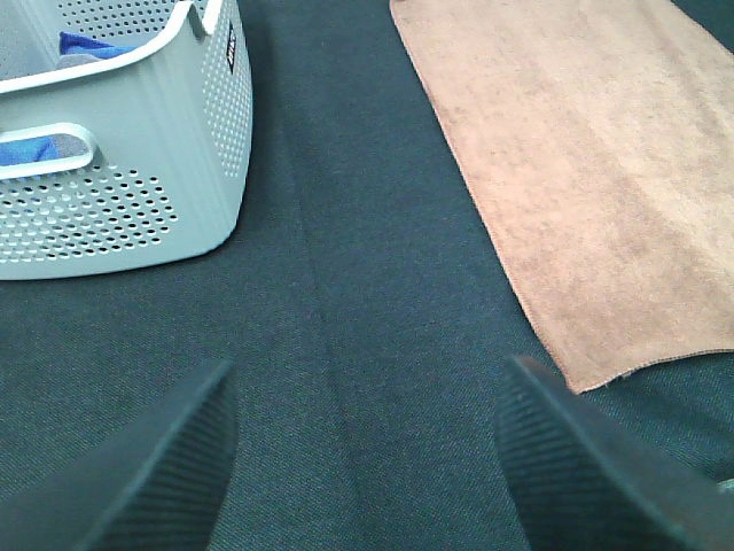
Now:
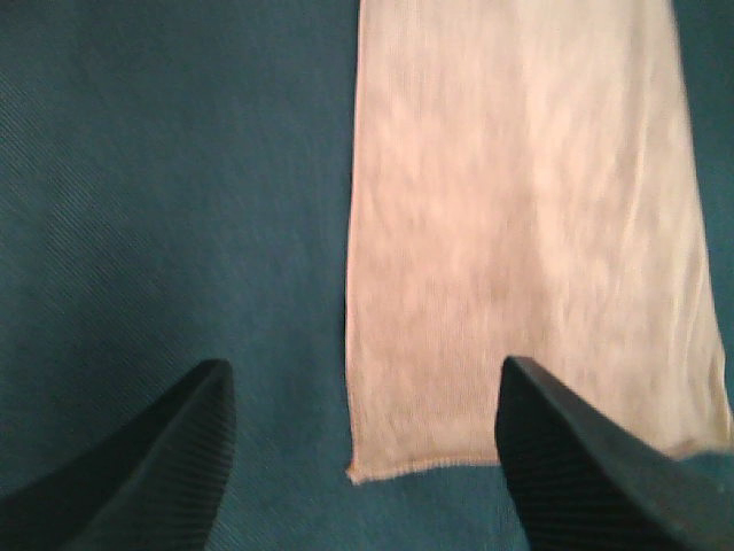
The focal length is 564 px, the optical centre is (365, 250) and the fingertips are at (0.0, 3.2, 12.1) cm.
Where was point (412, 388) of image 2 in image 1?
[596, 331]
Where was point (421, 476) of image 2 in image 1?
[630, 378]
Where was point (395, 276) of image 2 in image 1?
[544, 266]
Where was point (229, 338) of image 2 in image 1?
[447, 337]
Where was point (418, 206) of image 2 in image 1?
[540, 221]
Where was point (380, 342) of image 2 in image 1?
[554, 309]
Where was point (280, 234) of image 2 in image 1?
[452, 271]
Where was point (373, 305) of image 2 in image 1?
[537, 289]
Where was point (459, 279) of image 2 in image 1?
[598, 252]
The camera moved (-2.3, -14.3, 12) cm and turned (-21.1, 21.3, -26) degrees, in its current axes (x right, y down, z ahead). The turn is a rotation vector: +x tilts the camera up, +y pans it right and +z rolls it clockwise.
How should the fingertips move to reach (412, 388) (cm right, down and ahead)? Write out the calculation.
In image 1: (596, 331)
Lens distortion: small
With the camera's turn undone = (596, 331) rotated by (21.1, -21.3, 26) degrees = (370, 168)
Disparity in y = 168 - 388 = -220 px
Pixels from centre = 168 - 250 = -82 px
Depth = (focal length * move down - pixels from centre * move ahead) / disparity = (564 * (-14.3) - (-82) * 12) / (-220) = (-8065.2 - (-984)) / (-220) = -7081.2 / (-220) = 32.2 cm
Right of the camera = (x - centre x) * depth / focal length = (412 - 365) * 32.2 / 564 = 2.7 cm
Down from the camera = (y - centre y) * depth / focal length = (388 - 250) * 32.2 / 564 = 7.9 cm
From the fingertips = (right, down, depth) - fingertips = (2.7, 7.9, 32.2) - (0.0, 3.2, 12.1) = (2.7, 4.7, 20.1) cm
Between the fingers? no
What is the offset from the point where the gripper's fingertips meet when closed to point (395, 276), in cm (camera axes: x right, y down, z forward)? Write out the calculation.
In image 1: (544, 266)
Lens distortion: small
With the camera's turn undone = (544, 266) rotated by (21.1, -21.3, 26) degrees = (359, 91)
Disparity in y = 91 - 276 = -185 px
Pixels from centre = 91 - 250 = -159 px
Depth = (focal length * move down - pixels from centre * move ahead) / disparity = (564 * (-14.3) - (-159) * 12) / (-185) = (-8065.2 - (-1908)) / (-185) = -6157.2 / (-185) = 33.3 cm
Right of the camera = (x - centre x) * depth / focal length = (395 - 365) * 33.3 / 564 = 1.8 cm
Down from the camera = (y - centre y) * depth / focal length = (276 - 250) * 33.3 / 564 = 1.5 cm
From the fingertips = (right, down, depth) - fingertips = (1.8, 1.5, 33.3) - (0.0, 3.2, 12.1) = (1.8, -1.7, 21.2) cm
Between the fingers? no
